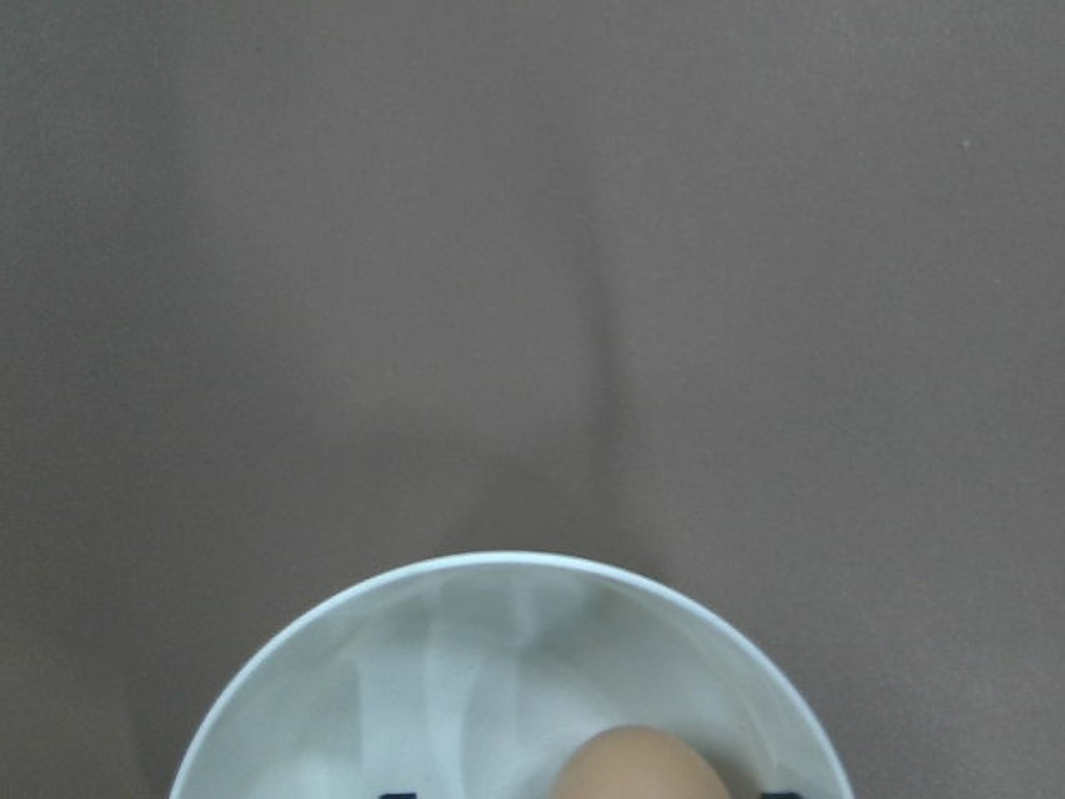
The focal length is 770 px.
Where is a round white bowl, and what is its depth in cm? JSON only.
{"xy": [450, 678], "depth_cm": 17.1}
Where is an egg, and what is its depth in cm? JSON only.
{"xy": [629, 761], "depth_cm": 14.7}
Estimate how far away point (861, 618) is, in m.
0.175
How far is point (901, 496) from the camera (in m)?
0.175
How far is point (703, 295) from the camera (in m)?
0.175
